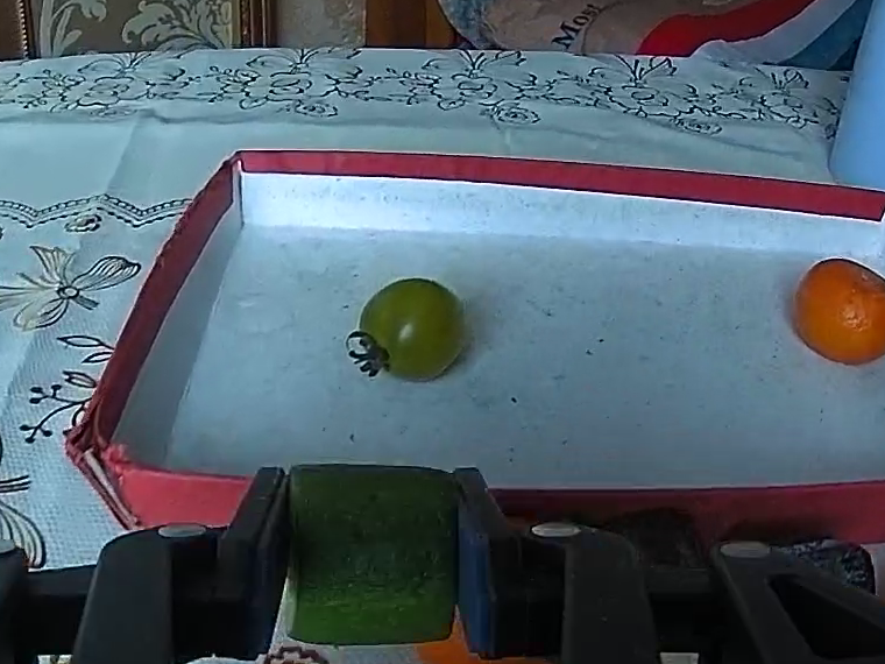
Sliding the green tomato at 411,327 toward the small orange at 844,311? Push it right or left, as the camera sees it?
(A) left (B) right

B

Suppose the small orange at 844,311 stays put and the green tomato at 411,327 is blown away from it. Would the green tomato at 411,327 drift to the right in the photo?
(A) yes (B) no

B

